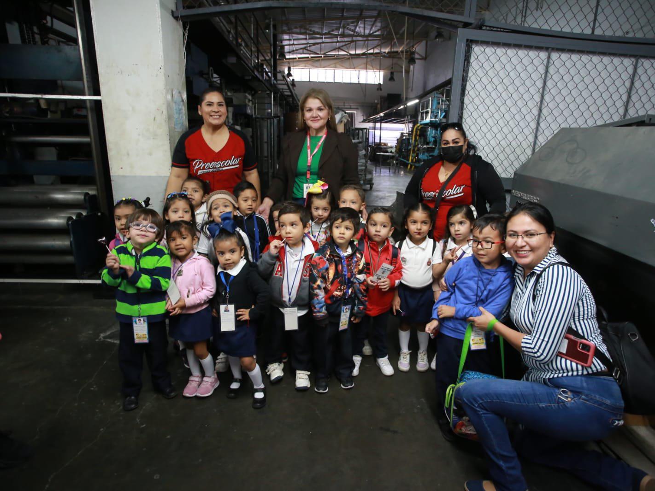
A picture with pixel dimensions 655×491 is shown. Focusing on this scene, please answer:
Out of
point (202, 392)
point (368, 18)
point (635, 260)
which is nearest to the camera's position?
point (635, 260)

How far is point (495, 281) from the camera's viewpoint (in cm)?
197

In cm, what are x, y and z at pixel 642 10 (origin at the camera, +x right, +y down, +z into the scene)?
(500, -373, 587)

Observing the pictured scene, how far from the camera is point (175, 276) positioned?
2290 mm

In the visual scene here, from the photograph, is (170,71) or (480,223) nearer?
(480,223)

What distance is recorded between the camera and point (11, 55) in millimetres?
3952

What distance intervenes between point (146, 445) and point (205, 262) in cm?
102

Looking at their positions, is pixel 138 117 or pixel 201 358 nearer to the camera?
pixel 201 358

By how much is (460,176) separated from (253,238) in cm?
155

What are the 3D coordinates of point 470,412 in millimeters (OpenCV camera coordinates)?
(644, 753, 1688)

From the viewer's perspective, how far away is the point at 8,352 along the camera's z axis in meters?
2.89

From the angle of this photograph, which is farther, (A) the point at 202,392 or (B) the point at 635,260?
(A) the point at 202,392

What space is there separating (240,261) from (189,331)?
52 cm

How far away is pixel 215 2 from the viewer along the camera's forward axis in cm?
708

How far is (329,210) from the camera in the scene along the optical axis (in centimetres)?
260

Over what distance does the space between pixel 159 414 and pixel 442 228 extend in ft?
7.18

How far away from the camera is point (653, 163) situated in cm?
176

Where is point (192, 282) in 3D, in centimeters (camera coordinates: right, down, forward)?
(-80, 22, 229)

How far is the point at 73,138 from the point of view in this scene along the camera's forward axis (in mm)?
4058

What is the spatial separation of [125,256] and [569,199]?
257 cm

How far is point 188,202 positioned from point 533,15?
306 inches

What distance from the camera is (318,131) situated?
9.27 feet

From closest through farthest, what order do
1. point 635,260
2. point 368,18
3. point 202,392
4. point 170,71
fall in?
1. point 635,260
2. point 202,392
3. point 170,71
4. point 368,18
